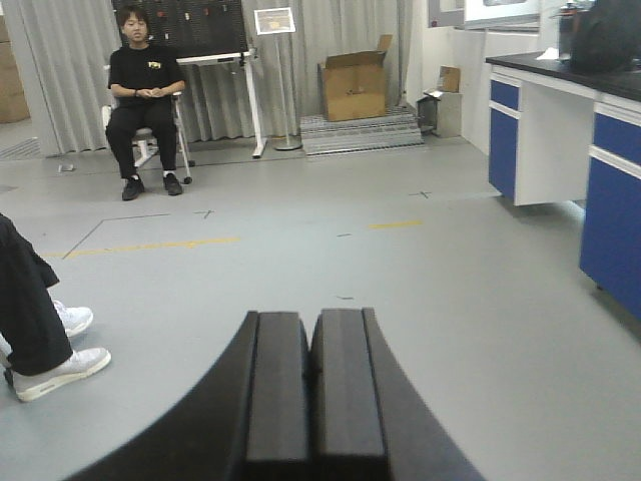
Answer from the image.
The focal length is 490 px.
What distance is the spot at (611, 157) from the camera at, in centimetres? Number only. 158.3
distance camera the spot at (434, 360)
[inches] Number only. 60.8
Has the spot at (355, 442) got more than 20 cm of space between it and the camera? no
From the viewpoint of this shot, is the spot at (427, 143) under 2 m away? no
